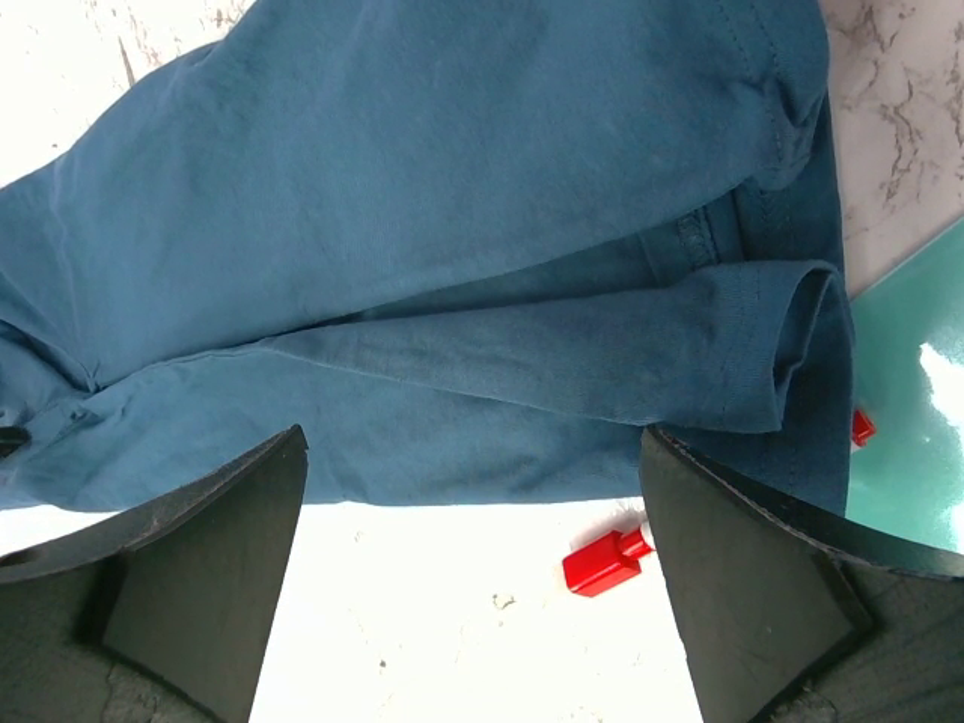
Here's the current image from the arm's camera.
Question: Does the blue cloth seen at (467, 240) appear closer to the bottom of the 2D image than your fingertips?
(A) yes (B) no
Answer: B

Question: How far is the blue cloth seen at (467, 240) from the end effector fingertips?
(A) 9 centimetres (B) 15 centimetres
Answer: A

